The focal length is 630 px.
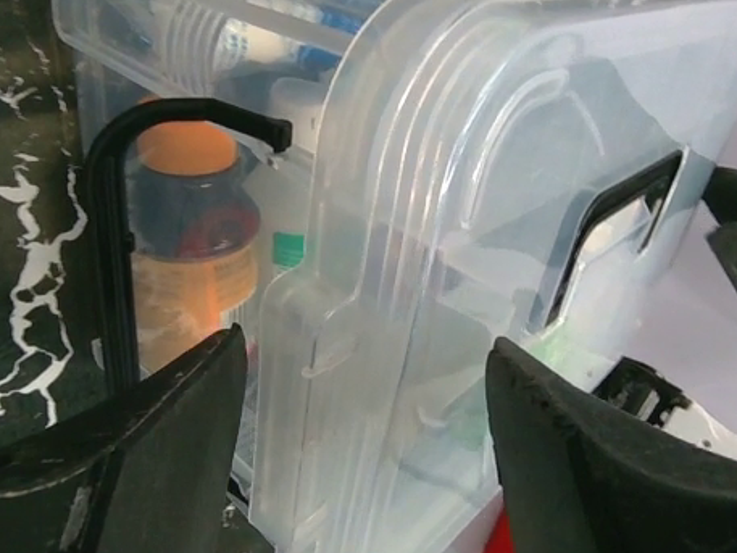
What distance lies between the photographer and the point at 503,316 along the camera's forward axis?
0.149m

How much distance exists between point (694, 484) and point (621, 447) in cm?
1.8

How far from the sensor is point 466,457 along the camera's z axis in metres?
0.177

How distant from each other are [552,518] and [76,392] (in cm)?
19.5

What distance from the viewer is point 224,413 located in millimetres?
131

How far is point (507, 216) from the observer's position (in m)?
0.123

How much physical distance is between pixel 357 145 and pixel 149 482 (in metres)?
0.057

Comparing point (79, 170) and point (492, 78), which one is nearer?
point (492, 78)

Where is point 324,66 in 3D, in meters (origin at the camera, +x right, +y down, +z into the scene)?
(-0.008, -0.038, 0.115)

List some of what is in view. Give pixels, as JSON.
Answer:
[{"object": "black wire latch", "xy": [115, 242]}]

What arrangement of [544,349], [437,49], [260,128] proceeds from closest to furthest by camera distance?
[437,49] < [260,128] < [544,349]

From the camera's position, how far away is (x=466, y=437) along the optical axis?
0.554 feet

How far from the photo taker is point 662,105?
6.54 inches

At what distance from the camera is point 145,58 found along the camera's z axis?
0.147 metres

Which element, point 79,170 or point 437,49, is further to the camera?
point 79,170

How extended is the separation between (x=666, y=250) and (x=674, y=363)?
71.3cm

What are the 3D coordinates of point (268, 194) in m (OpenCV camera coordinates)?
(-0.031, -0.026, 0.198)

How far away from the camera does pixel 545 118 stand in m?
0.115
